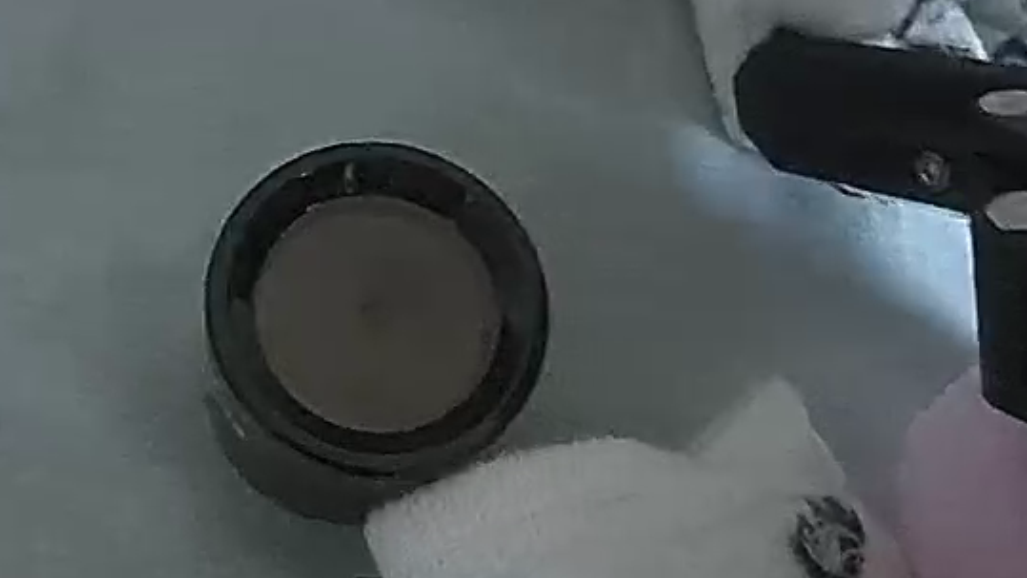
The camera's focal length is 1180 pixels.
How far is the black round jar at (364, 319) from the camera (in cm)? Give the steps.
Real size ≈ 4.2 cm
Opposite edges: (208, 400), (528, 235)
Apparent size = √((528 − 208)² + (400 − 235)²) = 360 px
Distance = focal length × real size / apparent size = 1180 × 4.2 / 360 = 13.8 cm
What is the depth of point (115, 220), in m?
0.147
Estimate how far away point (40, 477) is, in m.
0.135
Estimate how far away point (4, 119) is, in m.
0.144
